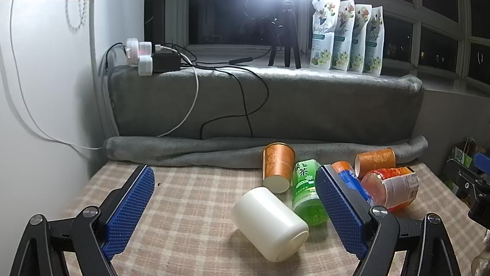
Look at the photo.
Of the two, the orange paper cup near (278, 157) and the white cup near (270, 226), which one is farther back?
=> the orange paper cup
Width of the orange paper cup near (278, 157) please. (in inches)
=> 2.3 in
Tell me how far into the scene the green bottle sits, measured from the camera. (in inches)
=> 11.2 in
